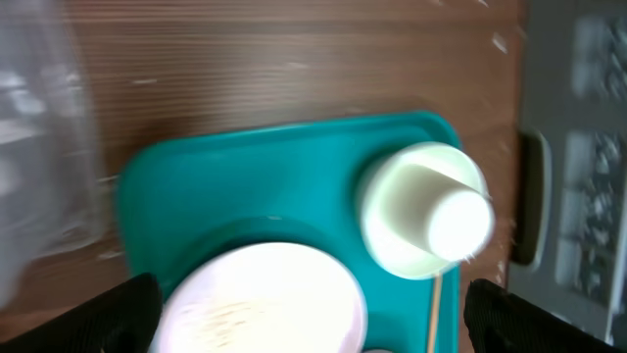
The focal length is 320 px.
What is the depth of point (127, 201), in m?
0.242
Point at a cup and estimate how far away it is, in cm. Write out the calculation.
Position in the image: (455, 221)
Edge pixels: (361, 230), (486, 192)
Size in the image = √((486 − 361)² + (230 − 192)²) = 131 px
True size ≈ 9.9 cm
Distance from the camera = focal length × true size ÷ size in the image = 320 × 9.9 ÷ 131 = 24.2 cm
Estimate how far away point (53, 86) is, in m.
0.220
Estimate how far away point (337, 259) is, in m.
0.312
